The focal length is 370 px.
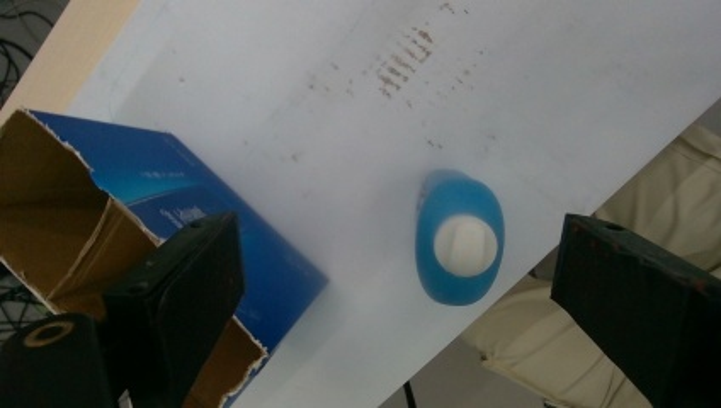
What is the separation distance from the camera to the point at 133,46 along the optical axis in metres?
0.386

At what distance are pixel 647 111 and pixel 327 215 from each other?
0.298 m

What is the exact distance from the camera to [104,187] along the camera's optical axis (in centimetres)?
24.1

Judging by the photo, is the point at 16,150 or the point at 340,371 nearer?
the point at 16,150

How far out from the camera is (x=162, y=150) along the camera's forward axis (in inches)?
13.73

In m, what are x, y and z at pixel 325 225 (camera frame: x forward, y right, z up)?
(0.372, -0.035, -0.021)

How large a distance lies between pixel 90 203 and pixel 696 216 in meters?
0.612

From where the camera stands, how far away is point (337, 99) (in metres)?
0.357

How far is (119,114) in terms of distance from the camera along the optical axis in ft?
1.311

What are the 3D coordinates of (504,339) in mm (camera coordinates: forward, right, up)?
(426, 166, -156)

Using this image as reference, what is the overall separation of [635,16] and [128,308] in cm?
40.4

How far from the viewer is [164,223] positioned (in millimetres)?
259

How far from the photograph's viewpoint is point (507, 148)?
33.5cm

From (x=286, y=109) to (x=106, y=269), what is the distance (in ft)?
0.683

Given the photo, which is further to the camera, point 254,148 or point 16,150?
point 254,148

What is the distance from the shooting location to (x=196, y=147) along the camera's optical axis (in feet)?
1.286
